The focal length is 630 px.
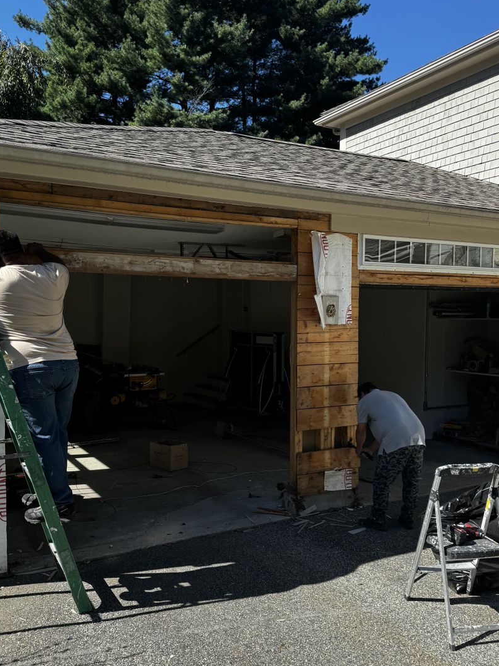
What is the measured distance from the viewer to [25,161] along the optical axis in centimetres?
433

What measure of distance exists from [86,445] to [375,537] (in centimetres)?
510

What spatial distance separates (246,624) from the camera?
3.79 meters

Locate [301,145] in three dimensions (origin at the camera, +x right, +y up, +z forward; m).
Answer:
(0.76, 2.73, 9.35)

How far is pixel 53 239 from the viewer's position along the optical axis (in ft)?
25.7

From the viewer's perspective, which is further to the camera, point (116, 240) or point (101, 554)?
point (116, 240)

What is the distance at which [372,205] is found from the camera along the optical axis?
19.6ft

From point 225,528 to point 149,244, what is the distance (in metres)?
4.12

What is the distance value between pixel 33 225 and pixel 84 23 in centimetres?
1883

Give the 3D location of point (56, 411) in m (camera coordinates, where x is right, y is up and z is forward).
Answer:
(-1.42, -0.58, 4.61)

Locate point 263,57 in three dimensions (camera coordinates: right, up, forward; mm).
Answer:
(522, 10305, 24099)

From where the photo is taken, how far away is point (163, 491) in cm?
670

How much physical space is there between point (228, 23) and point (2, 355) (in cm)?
2133

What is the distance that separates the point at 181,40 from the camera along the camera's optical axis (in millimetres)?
21972

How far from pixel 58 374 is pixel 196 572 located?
176 cm

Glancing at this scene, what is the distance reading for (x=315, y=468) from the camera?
6.00m

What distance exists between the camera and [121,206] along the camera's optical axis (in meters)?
5.03

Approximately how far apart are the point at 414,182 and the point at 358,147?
542 centimetres

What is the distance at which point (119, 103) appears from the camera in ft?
73.3

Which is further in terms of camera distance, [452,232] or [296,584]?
[452,232]

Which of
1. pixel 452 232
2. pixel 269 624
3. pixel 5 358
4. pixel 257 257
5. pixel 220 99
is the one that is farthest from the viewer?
pixel 220 99

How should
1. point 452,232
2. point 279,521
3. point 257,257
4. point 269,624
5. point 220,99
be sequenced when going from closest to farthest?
1. point 269,624
2. point 279,521
3. point 452,232
4. point 257,257
5. point 220,99

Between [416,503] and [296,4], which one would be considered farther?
[296,4]
